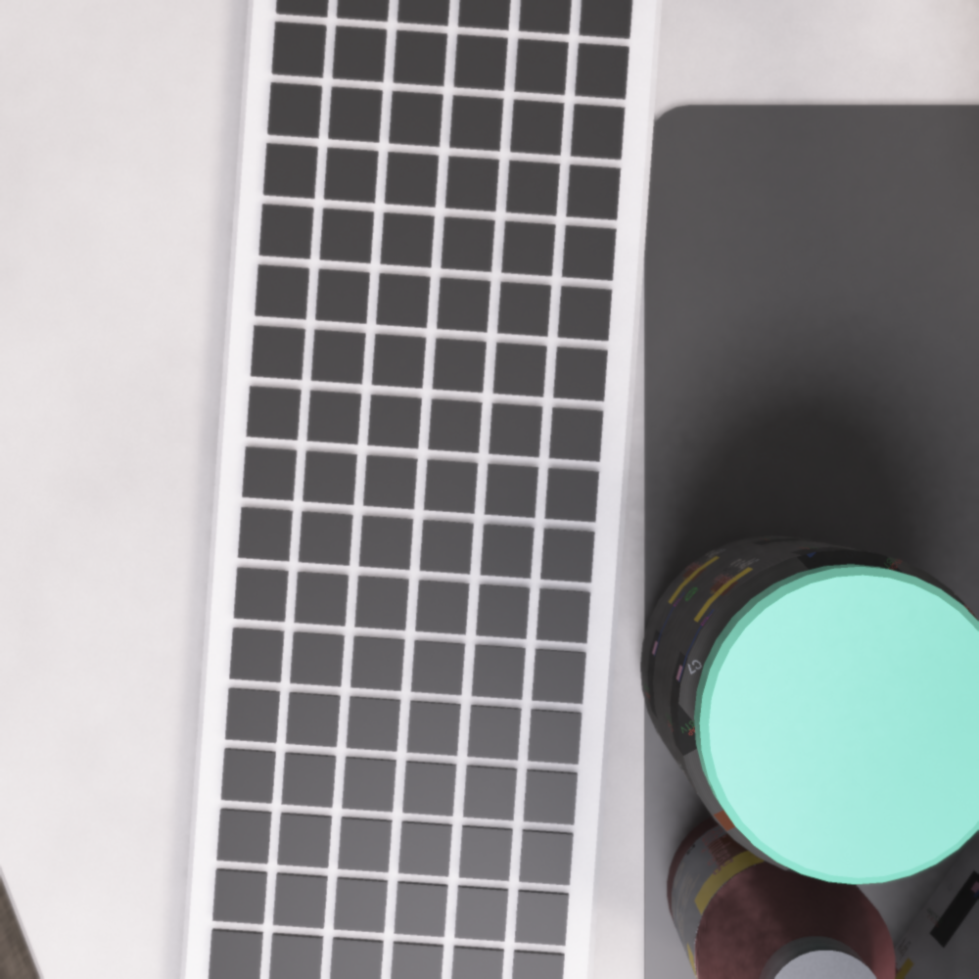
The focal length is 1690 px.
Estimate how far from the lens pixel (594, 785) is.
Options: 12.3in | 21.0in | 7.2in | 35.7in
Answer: 21.0in
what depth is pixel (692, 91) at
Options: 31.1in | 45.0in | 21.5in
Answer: 21.5in
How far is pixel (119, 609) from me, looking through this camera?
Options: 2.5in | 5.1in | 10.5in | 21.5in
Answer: 21.5in
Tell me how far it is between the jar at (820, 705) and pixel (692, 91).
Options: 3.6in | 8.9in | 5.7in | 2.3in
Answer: 8.9in
